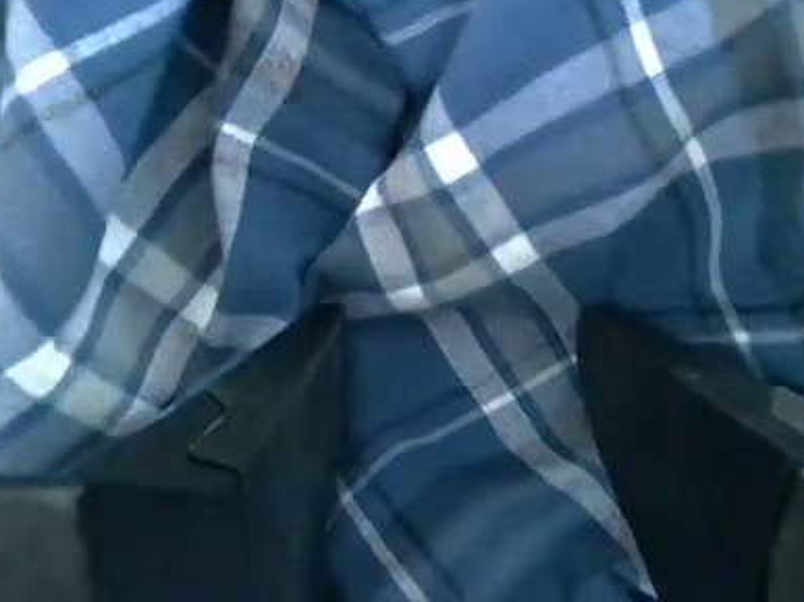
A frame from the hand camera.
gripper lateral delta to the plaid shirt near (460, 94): 0.4 centimetres left
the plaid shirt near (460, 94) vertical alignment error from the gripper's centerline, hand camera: 4.2 centimetres up
